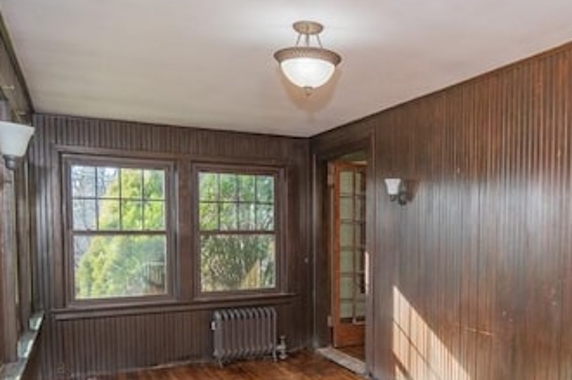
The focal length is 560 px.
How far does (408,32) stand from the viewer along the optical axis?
10.7 feet

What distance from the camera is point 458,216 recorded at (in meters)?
4.22

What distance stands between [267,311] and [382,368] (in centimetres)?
176

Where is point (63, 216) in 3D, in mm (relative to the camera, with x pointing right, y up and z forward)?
(-2148, -292, 6083)

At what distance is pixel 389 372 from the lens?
513cm

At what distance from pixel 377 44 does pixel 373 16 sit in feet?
1.46

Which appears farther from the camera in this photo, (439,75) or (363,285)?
(363,285)

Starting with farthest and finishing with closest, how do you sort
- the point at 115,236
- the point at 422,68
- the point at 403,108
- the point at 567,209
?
the point at 115,236, the point at 403,108, the point at 422,68, the point at 567,209

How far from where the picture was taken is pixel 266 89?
187 inches

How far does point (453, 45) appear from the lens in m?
3.45

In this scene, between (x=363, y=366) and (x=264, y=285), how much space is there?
5.43ft

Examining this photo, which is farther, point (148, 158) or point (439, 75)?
point (148, 158)

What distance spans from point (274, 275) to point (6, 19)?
13.5 ft

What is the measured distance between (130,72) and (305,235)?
3227 mm

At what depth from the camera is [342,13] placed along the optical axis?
304 cm

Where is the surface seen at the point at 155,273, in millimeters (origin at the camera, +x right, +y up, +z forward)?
(-1382, -923, 6404)

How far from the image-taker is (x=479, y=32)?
319 cm

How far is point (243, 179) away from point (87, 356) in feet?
8.20

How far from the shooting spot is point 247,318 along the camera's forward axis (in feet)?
21.1

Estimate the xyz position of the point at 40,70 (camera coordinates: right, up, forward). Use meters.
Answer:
(-1.68, 0.81, 4.50)

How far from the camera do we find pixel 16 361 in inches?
146

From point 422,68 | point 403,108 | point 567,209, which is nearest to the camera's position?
point 567,209

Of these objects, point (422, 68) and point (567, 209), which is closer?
point (567, 209)
